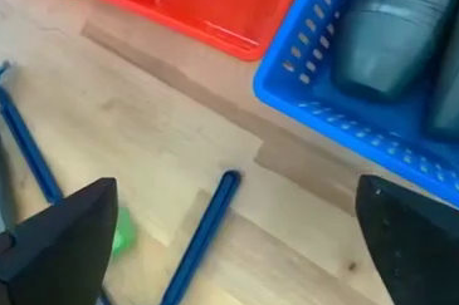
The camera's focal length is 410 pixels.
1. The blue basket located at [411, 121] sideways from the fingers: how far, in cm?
right: 9.1 centimeters
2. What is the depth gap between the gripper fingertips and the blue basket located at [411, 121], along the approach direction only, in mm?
95 millimeters
